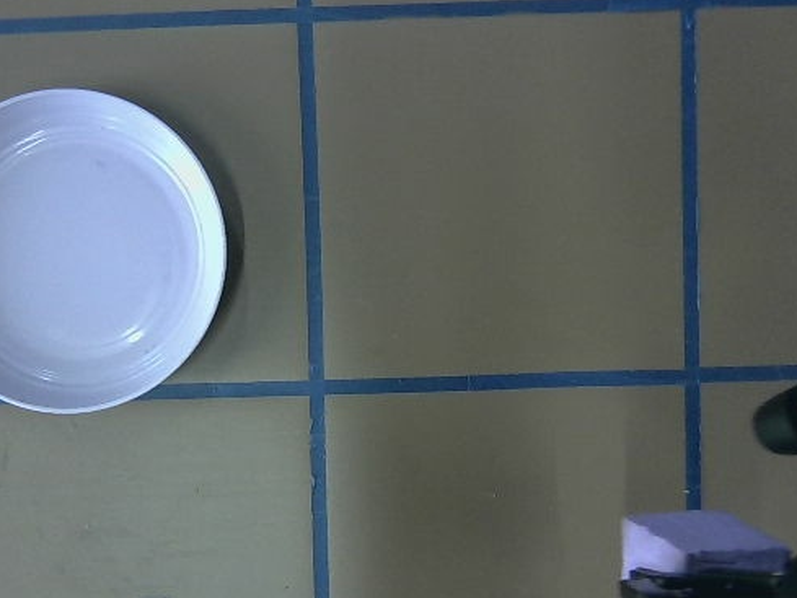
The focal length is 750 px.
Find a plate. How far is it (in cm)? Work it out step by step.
Position in the image: (66, 243)
Endpoints: (66, 90), (66, 411)
Size in pixels = 411 − 90 = 321 px
Real size ≈ 19.7 cm
Depth = focal length × real size / size in pixels = 750 × 19.7 / 321 = 46.0 cm
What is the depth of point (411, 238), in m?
0.482
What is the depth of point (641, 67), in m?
0.477
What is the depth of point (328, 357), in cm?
48.5
